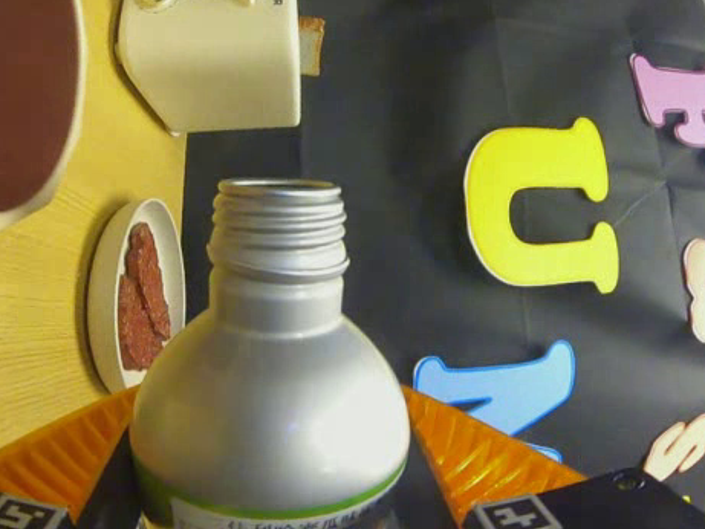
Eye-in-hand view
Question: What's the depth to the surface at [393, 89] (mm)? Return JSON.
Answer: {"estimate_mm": 775}

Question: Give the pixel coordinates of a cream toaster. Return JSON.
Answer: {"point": [213, 40]}

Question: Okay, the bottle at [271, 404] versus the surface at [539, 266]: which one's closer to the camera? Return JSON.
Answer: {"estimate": "bottle at [271, 404]"}

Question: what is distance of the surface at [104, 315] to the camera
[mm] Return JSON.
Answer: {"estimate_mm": 300}

